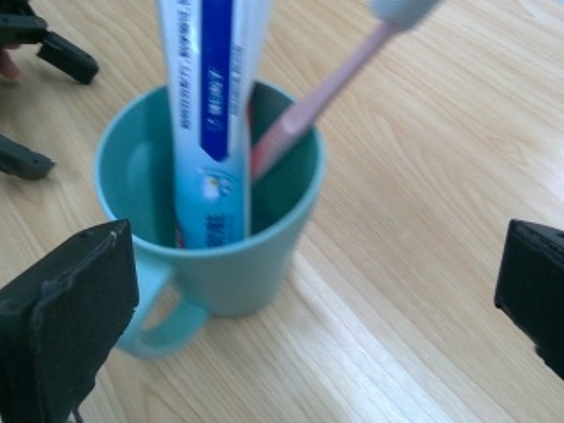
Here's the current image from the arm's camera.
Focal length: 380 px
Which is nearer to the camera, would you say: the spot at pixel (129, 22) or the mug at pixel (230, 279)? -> The closer one is the mug at pixel (230, 279).
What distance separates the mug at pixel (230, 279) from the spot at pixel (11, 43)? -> My estimate is 258 mm.
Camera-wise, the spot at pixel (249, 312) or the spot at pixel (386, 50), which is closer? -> That would be the spot at pixel (249, 312).
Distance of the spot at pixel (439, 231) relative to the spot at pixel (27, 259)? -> That's roughly 255 mm.
